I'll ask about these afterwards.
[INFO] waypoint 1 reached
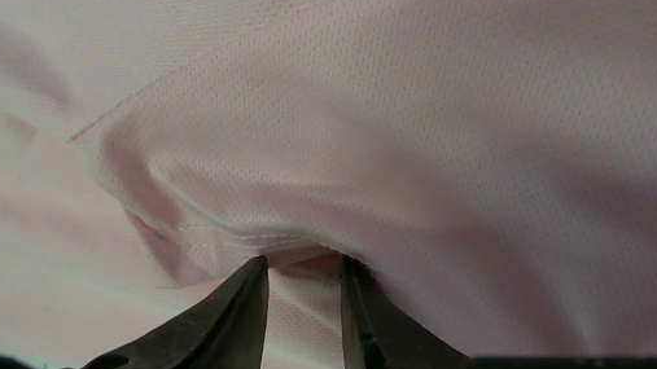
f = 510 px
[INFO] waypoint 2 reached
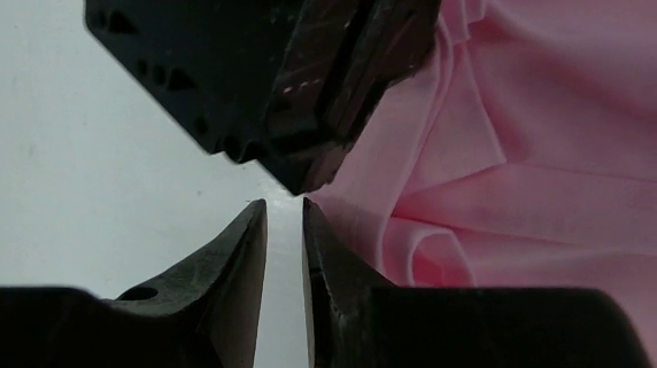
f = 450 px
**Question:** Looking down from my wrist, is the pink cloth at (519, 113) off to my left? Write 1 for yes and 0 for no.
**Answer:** 0

